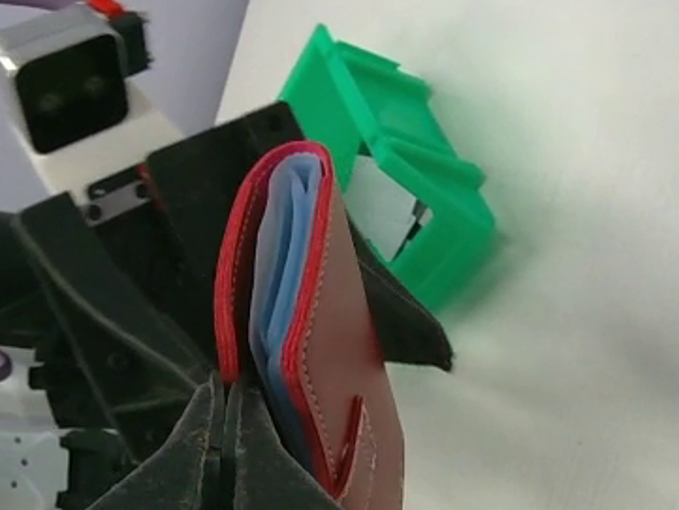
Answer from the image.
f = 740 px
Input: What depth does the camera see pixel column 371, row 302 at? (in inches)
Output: Depth: 9.5 in.
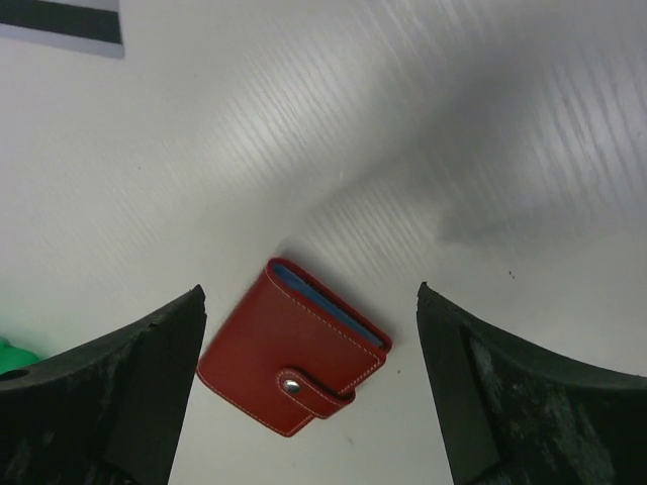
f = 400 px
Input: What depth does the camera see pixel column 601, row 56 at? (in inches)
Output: Depth: 4.9 in.
